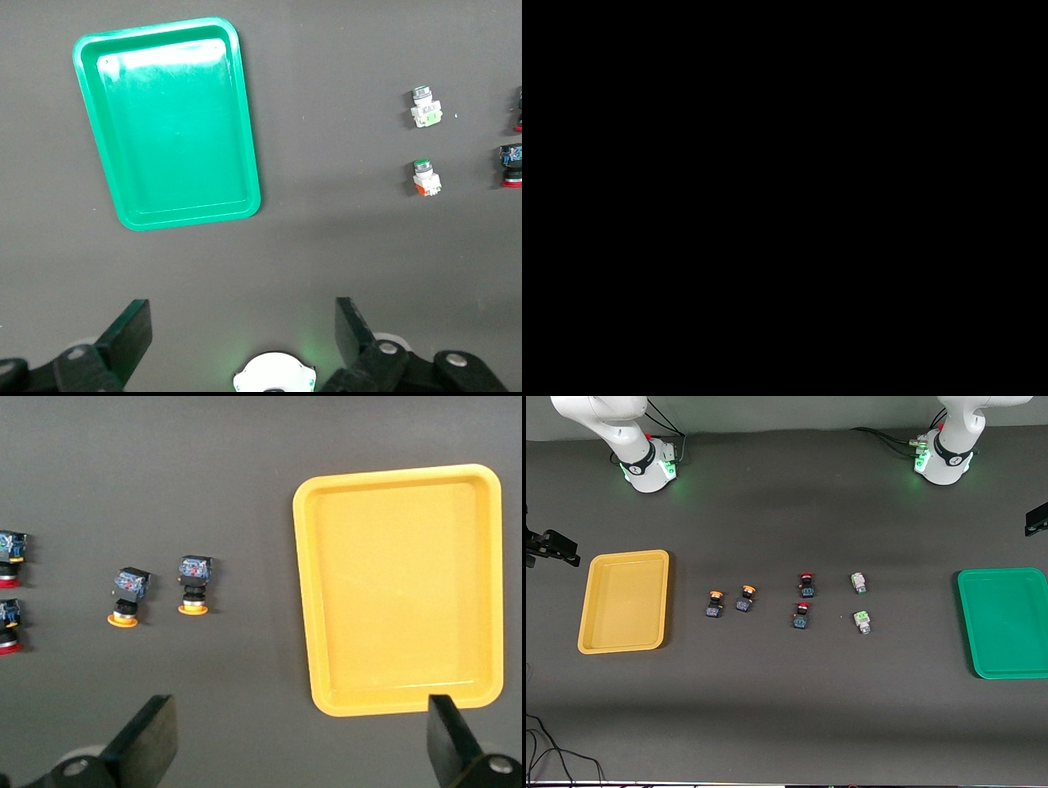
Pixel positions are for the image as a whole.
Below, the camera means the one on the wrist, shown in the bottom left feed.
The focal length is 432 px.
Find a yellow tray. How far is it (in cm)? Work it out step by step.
Position in the image: (402, 584)
Edges: (395, 470), (412, 712)
Span in the image = sqrt((412 - 395)^2 + (712 - 470)^2) = 243 px
True span: about 33.4 cm
Depth = focal length * true span / span in the image = 432 * 33.4 / 243 = 59.4 cm
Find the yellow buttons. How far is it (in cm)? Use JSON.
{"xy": [128, 596], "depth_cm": 58.8}
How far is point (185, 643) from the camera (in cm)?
62.5
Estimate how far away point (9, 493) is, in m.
0.595
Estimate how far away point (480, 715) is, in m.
0.627
